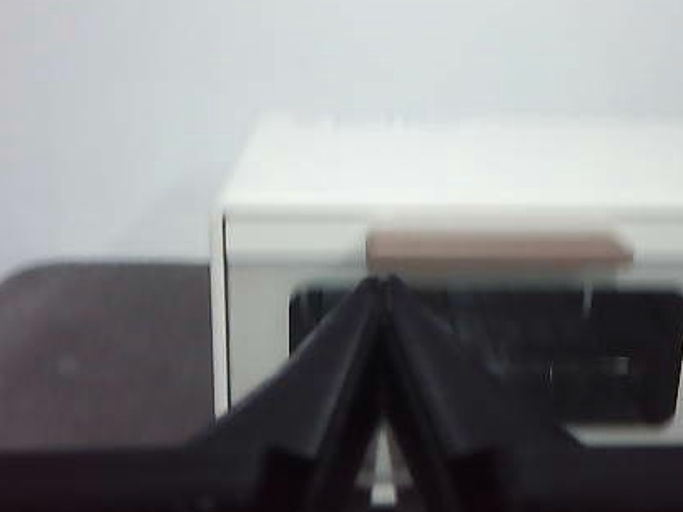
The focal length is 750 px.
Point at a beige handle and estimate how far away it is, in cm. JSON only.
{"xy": [394, 251], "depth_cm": 38.0}
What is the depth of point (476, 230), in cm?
39.4
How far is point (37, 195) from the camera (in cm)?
82.1
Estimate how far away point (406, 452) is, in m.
0.101
